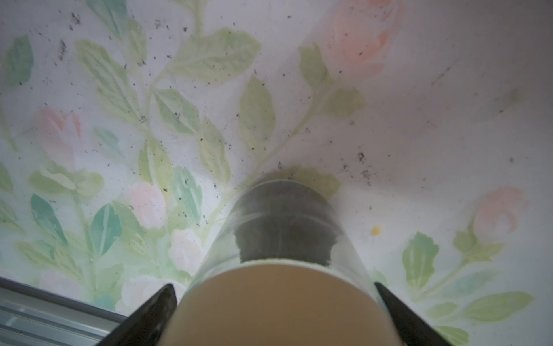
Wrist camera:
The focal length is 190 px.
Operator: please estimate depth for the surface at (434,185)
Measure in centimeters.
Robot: 14.2 centimeters from the camera.
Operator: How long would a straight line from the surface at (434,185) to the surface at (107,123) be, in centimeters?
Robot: Roughly 24.3 centimeters in a straight line.
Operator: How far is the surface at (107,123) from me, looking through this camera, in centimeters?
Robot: 14.1 centimeters from the camera.
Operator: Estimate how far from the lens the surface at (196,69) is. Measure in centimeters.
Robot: It's 12.8 centimeters away.
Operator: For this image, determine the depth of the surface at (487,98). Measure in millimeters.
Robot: Its depth is about 123 millimeters.
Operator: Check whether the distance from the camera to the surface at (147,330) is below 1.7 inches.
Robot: no
